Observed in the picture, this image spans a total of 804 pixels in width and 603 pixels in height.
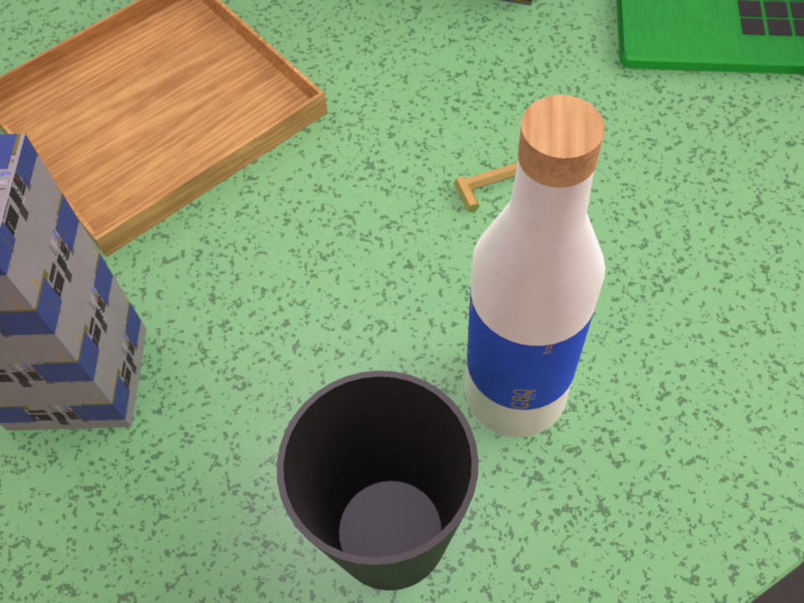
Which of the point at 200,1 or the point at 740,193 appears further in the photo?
the point at 200,1

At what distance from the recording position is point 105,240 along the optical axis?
56.3 centimetres

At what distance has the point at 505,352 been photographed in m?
0.413

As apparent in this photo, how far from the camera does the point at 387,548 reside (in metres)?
0.466

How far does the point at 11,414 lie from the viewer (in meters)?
0.492

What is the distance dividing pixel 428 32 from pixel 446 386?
0.298 meters

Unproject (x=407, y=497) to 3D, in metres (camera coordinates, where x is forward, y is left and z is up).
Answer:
(0.480, -0.003, -0.108)

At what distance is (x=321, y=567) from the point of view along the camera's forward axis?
1.531 feet

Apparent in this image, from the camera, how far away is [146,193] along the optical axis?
23.43 inches

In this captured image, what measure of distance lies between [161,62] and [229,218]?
0.520ft

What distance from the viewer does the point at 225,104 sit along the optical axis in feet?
2.079

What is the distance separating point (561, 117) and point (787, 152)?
1.141ft

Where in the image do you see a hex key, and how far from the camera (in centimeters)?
[479,182], 58.4 centimeters

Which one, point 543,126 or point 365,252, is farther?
point 365,252

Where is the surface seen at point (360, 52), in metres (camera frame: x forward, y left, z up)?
(0.659, 0.031, 0.189)

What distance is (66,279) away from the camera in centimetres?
42.5

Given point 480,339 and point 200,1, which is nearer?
point 480,339

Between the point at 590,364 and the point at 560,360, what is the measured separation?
10.8cm
